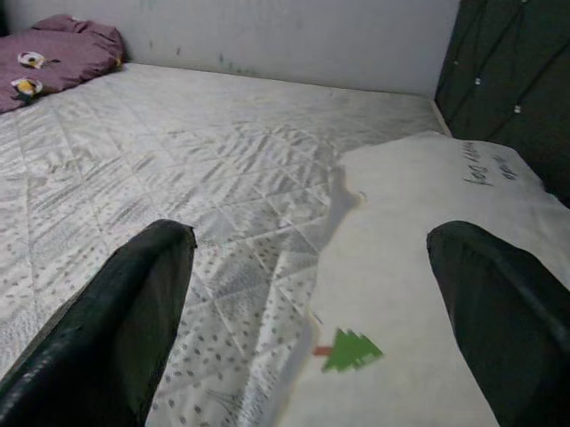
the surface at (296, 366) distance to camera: 12.7 inches
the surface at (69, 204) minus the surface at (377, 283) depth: 12.6 inches
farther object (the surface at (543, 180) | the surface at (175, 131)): the surface at (175, 131)
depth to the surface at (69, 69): 50.7 inches
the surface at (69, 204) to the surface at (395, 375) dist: 24.7 inches
